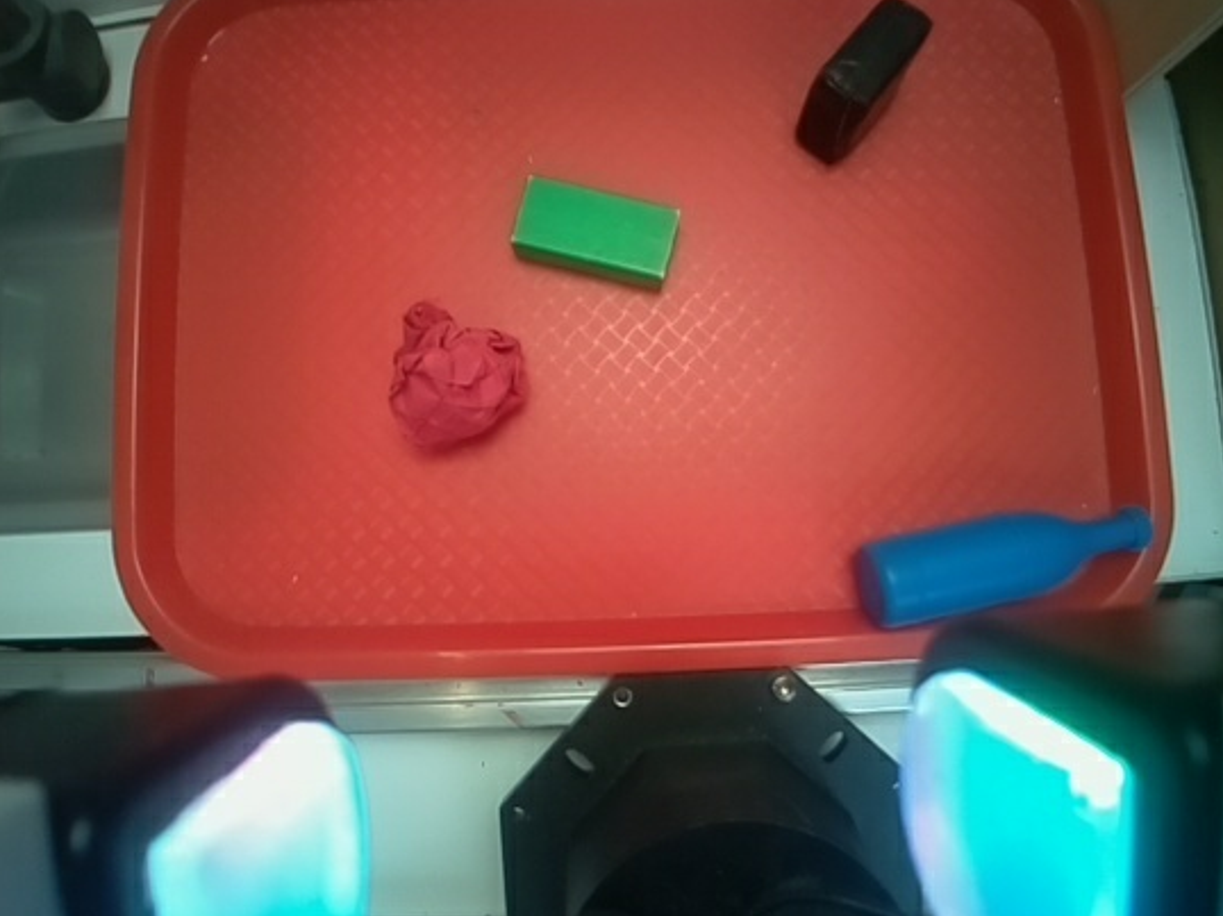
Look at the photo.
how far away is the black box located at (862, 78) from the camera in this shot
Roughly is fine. About 271mm.
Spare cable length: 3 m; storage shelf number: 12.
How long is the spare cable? 3 m.
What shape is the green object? It is a rectangular block.
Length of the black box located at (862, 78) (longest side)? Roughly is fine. About 63mm.
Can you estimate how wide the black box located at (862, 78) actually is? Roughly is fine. About 25mm.
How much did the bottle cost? Can't tell from the photo.
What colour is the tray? Red.
